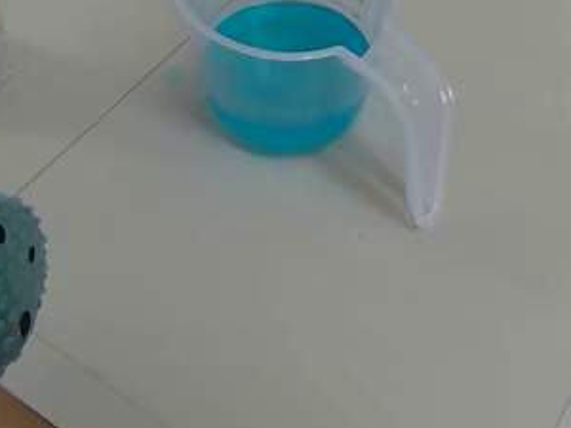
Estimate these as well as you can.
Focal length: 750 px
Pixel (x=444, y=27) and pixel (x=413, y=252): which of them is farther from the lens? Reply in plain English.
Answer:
Pixel (x=444, y=27) is farther.
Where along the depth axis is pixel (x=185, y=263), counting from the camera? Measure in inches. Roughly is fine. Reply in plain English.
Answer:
Looks like 13 inches.
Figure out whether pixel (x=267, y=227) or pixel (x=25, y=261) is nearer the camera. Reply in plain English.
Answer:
Closer: pixel (x=25, y=261)
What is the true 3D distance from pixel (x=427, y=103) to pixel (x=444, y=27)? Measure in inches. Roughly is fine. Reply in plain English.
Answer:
They're about 4 inches apart.
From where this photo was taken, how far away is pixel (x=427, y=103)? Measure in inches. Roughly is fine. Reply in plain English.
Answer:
Depth: 12 inches.
